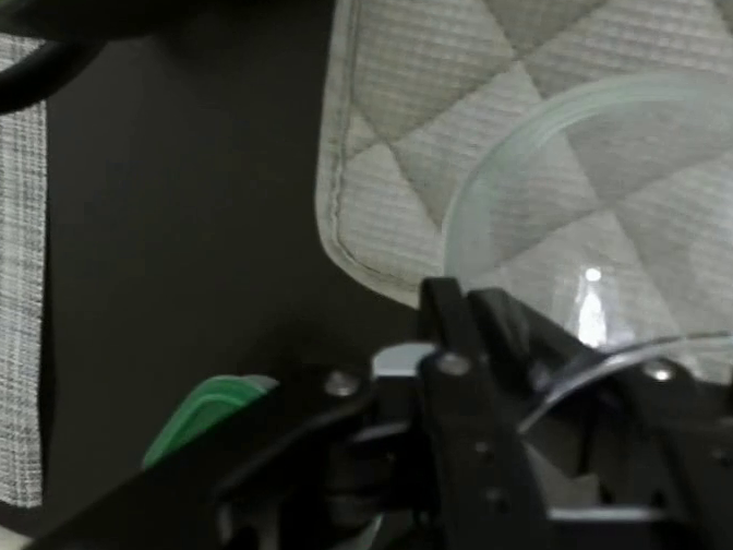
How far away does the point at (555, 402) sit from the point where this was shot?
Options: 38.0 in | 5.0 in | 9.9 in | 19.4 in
5.0 in
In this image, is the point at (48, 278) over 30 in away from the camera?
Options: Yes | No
No
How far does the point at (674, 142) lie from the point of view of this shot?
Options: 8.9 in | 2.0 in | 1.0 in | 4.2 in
8.9 in
